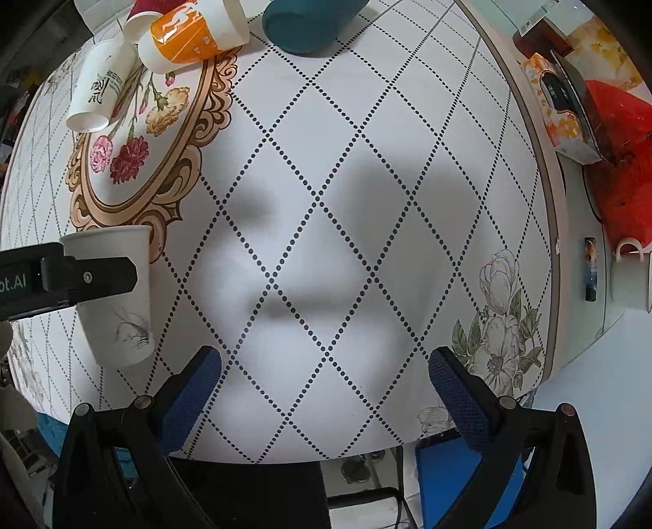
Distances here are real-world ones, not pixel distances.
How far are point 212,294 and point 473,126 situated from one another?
0.26m

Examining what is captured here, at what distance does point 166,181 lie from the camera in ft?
0.51

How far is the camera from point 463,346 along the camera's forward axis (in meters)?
0.17

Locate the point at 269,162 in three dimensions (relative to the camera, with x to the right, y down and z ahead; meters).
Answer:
(-0.038, -0.080, 0.160)

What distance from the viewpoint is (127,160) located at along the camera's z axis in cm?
15.3

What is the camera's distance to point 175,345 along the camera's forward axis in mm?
162

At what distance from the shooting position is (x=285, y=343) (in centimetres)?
16.6

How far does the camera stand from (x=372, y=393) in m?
0.17

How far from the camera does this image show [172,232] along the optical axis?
0.521ft

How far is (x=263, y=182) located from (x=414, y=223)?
4.32 inches

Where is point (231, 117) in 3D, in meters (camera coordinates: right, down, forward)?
(-0.072, -0.124, 0.156)

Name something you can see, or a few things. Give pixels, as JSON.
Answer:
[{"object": "red cup", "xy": [149, 5]}, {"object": "orange-and-white cup", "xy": [191, 34]}, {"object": "white mug", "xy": [631, 277]}, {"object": "orange-patterned box", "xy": [558, 114]}, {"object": "red bag", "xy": [619, 142]}, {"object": "dark teal cup", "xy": [309, 24]}]

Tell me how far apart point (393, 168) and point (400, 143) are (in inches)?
0.94

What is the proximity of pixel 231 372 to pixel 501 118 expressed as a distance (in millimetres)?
340

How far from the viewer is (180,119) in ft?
0.50
